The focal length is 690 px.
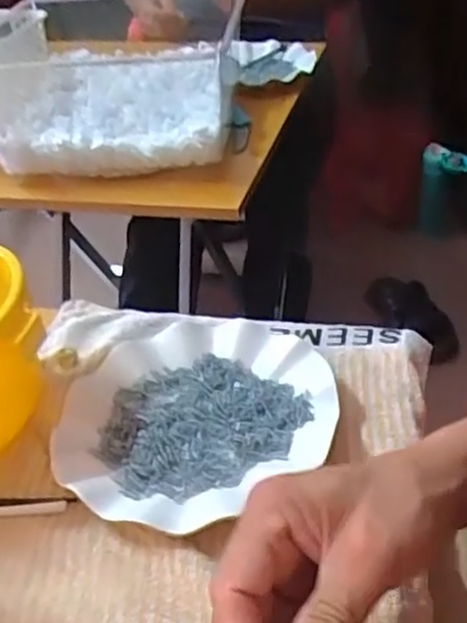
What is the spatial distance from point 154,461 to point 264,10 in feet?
3.914

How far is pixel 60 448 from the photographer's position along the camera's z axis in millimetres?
455

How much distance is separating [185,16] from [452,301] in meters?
0.773

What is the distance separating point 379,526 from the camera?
0.272 meters

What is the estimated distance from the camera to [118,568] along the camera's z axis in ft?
1.324

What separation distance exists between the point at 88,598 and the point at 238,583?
15.2 cm

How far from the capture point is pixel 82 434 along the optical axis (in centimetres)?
47.1

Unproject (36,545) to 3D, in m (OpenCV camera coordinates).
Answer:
(-0.115, 0.139, 0.422)

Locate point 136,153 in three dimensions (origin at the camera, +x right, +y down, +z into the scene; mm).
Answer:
(-107, -178, 799)

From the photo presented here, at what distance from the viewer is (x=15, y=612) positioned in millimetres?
389

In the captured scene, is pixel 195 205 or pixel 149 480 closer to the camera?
pixel 149 480

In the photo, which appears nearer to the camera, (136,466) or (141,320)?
(136,466)

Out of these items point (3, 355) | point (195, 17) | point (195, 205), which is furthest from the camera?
point (195, 17)

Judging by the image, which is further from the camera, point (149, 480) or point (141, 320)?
point (141, 320)

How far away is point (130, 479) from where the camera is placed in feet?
1.449

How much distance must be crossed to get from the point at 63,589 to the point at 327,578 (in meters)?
0.188

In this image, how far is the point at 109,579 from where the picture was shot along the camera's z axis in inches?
15.74

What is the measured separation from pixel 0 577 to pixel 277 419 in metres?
0.189

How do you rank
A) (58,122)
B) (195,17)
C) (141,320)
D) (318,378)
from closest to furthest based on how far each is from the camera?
(318,378) < (141,320) < (58,122) < (195,17)

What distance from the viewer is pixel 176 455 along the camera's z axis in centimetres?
45.6

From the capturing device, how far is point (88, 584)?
1.307 ft

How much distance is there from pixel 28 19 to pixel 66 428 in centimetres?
78.0

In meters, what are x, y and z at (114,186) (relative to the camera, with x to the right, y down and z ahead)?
(-0.134, -0.143, 0.812)
